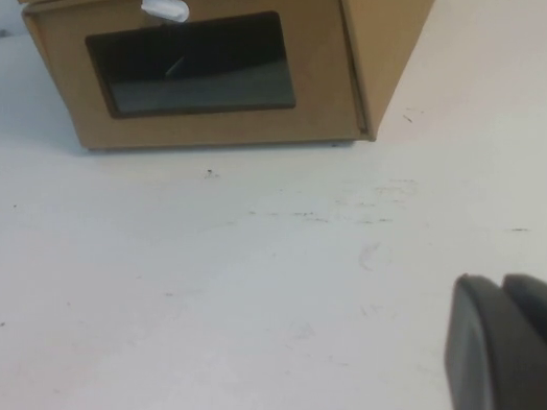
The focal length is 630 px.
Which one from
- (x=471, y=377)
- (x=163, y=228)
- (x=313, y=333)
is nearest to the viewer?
(x=471, y=377)

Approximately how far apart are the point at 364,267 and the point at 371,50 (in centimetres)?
17.9

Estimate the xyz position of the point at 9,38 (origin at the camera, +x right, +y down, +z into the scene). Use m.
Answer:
(-0.454, -0.289, 1.081)

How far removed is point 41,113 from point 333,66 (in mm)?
423

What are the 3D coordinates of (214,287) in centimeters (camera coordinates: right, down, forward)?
(-3.7, 5.2, 39.8)

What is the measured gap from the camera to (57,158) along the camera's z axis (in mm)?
622

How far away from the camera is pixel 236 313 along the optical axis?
37.3cm

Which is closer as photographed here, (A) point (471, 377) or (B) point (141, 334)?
(A) point (471, 377)

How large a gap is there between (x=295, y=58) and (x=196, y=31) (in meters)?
0.082

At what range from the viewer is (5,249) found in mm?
501

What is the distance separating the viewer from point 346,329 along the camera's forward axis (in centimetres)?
34.1

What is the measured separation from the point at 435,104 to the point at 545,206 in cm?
15.8

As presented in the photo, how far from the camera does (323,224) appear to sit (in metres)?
0.423

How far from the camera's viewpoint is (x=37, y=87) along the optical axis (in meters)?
0.823

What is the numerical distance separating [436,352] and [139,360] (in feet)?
0.542

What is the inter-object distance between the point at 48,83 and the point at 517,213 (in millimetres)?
645

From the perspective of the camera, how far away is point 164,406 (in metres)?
0.330

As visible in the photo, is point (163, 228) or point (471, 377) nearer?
point (471, 377)

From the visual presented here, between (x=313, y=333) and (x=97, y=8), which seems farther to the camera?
(x=97, y=8)

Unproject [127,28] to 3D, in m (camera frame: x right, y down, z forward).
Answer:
(-0.116, -0.141, 0.501)

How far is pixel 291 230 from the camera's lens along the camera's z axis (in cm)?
42.6

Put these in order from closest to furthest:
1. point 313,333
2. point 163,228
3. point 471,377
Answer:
point 471,377 → point 313,333 → point 163,228

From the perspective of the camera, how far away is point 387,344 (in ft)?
1.071
